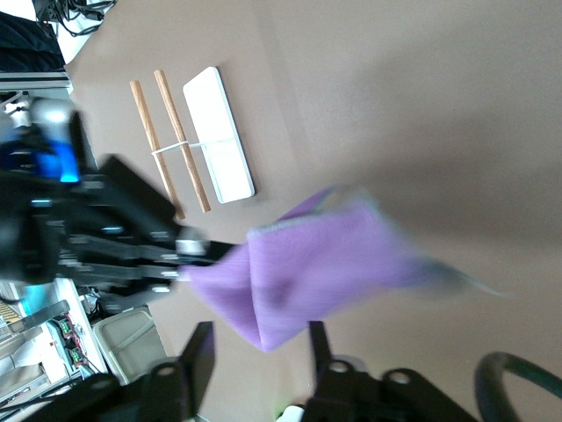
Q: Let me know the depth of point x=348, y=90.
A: Maybe 44.0 cm.
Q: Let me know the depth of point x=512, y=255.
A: Maybe 36.9 cm.
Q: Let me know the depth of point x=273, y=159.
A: Maybe 56.1 cm.
